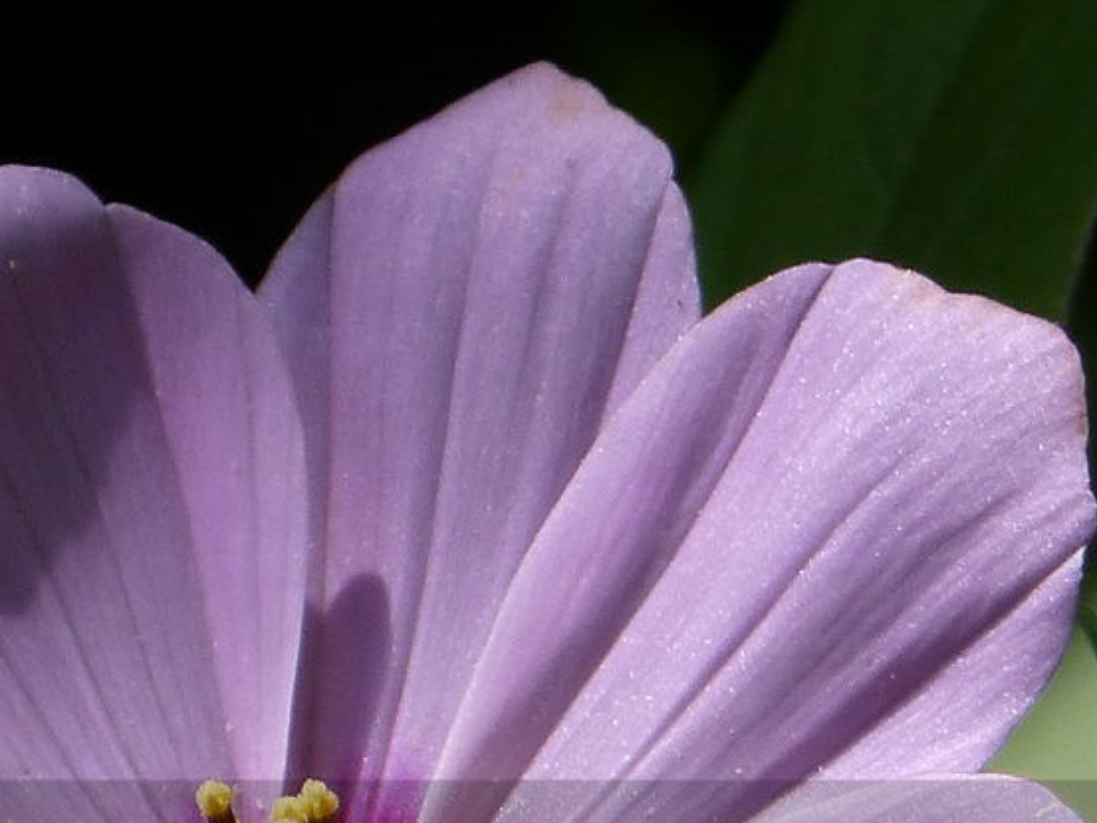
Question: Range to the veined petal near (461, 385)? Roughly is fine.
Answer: 18 centimetres

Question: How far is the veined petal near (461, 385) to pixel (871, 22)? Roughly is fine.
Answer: 3 centimetres

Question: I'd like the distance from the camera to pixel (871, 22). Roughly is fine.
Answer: 20 centimetres

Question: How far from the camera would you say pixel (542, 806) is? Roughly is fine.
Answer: 18 centimetres

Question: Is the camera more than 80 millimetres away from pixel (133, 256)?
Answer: Yes

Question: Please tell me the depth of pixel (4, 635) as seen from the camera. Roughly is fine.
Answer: 19 centimetres

